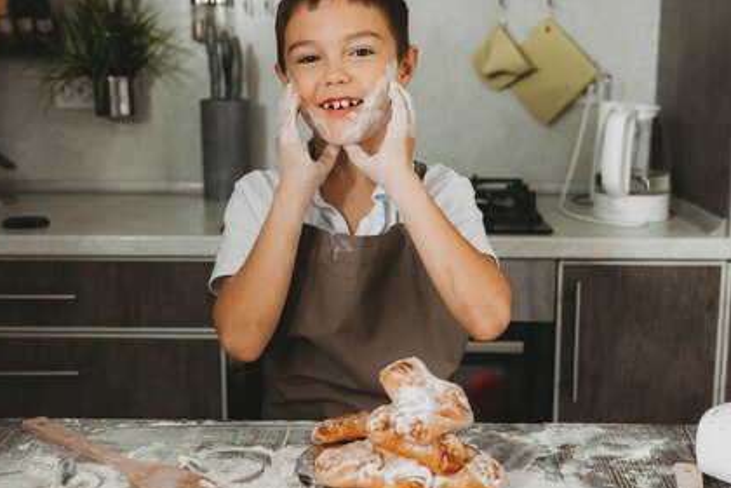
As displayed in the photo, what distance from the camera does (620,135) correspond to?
225cm

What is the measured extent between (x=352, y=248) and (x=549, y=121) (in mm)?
1366

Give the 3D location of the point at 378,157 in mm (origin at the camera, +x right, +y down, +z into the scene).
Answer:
(19, -123, 1363)

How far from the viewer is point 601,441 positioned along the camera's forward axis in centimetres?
107

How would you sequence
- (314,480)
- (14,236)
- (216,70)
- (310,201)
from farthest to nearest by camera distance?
(216,70), (14,236), (310,201), (314,480)

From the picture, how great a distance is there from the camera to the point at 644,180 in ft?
7.57

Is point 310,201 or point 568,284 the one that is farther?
point 568,284

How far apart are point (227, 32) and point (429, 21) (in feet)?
1.82

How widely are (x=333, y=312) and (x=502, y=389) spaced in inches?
31.8

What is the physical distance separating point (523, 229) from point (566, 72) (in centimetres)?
68

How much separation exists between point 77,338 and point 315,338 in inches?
36.3

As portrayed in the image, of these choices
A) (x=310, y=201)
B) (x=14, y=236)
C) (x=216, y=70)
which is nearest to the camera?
(x=310, y=201)

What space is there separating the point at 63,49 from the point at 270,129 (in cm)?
60

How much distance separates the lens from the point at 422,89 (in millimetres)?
2676

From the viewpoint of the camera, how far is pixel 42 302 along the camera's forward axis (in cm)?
215

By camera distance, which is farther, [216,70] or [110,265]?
[216,70]

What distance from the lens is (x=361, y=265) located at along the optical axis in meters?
1.47

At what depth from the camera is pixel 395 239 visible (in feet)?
4.91

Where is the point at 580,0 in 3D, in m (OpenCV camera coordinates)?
(0.59, -0.67, 2.62)

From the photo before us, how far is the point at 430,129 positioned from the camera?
2693 millimetres

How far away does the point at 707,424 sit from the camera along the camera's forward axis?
98cm

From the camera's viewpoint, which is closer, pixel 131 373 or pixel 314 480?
pixel 314 480

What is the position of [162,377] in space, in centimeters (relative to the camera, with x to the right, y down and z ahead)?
(-47, 31, 218)
